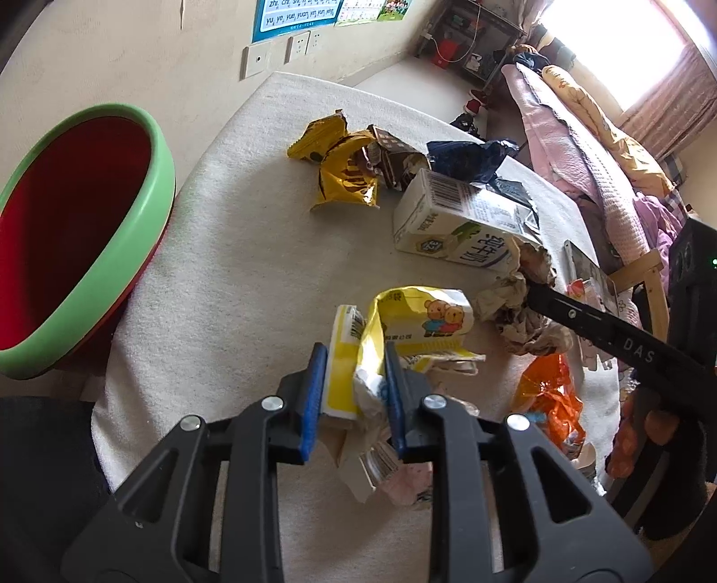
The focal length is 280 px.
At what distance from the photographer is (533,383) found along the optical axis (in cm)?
17.0

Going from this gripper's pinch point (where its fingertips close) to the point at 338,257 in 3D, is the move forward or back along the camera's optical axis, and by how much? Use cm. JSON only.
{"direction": "forward", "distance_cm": 5.3}

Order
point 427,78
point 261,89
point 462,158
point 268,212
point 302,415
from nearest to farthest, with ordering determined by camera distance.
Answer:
point 302,415 < point 462,158 < point 268,212 < point 261,89 < point 427,78

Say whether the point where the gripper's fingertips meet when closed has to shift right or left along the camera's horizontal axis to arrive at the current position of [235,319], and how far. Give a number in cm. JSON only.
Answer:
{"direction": "left", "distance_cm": 6.8}

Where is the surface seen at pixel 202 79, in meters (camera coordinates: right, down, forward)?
(-0.301, -0.398, 0.367)

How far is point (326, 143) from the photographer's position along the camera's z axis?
7.43 inches

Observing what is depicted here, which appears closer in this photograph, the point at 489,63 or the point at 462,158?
the point at 462,158

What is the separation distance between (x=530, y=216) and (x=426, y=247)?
0.097 metres

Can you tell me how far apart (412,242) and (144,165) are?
0.244m

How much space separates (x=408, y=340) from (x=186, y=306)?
0.126 metres

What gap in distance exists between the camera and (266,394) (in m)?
0.136

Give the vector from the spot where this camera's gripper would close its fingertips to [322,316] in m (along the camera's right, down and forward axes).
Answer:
(-0.020, -0.014, 0.033)

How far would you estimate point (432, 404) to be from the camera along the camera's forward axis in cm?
7.4

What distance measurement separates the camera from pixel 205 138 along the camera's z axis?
0.505 m

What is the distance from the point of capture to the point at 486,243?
18.3 cm

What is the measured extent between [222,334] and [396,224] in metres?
0.141

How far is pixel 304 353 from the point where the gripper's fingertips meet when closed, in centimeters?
3.6

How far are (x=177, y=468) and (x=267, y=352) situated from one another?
0.331 ft

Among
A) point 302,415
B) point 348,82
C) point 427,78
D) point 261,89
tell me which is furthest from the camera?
point 427,78

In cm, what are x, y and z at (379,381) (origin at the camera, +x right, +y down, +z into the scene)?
(0.9, 3.7, 9.8)

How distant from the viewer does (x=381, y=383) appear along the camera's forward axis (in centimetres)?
9.8

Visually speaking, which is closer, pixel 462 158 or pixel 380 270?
pixel 462 158

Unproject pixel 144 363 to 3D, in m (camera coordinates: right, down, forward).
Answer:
(-0.116, 0.045, 0.114)

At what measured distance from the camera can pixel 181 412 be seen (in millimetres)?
114

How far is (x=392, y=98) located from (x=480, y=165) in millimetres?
1343

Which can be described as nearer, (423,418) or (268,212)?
(423,418)

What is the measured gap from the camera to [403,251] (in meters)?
0.202
